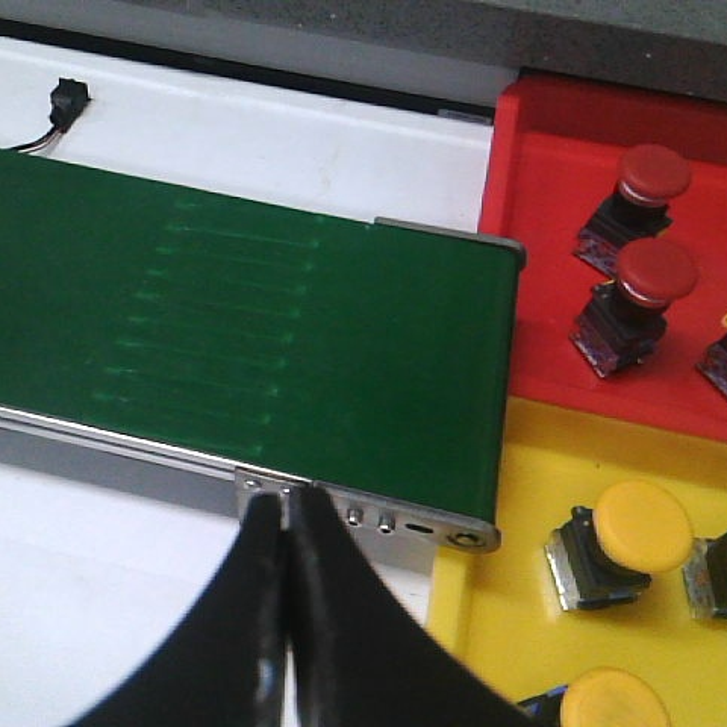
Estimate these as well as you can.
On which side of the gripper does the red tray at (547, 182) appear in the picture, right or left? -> Right.
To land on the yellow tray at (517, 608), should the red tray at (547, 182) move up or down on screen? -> Down.
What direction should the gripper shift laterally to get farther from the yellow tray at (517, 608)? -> Left.
